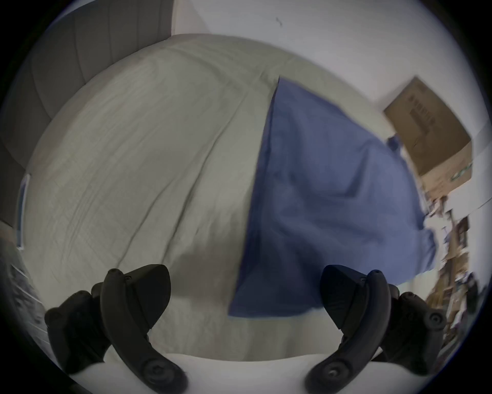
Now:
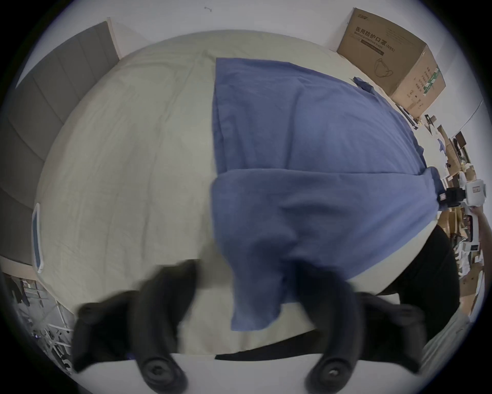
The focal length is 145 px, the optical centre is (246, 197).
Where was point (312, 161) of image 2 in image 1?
hidden
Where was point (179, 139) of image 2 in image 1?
[197, 223]
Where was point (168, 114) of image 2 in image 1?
[191, 164]
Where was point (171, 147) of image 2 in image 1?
[184, 231]
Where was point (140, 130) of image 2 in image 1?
[148, 172]
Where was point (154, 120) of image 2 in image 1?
[170, 167]
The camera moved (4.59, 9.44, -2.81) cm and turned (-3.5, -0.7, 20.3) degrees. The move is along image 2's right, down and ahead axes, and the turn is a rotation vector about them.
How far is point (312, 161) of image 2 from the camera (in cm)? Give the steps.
In image 1: hidden, so can't triangulate
Depth: about 17.5 cm
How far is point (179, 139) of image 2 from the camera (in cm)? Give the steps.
In image 1: (197, 223)
Lens distortion: too large to triangulate
Depth: about 14.7 cm
